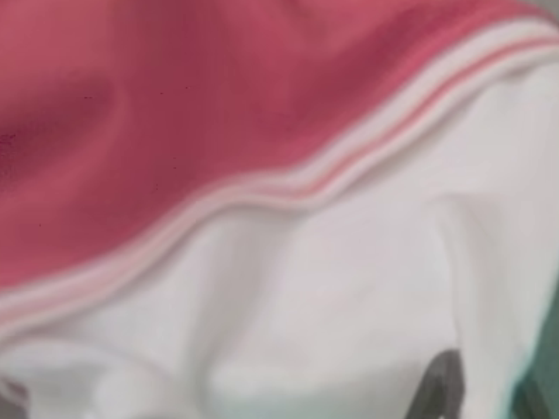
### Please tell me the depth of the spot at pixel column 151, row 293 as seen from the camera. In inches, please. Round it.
About 6 in from the camera.

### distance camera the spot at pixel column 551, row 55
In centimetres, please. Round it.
Close to 15 cm.

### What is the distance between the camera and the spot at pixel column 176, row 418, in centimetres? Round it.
It's 12 cm away.

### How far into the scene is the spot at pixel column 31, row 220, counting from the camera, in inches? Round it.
7 in from the camera.

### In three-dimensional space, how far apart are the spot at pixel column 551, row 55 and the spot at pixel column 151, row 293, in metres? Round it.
I'd say 0.10 m.

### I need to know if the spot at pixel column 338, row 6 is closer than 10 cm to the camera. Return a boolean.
False

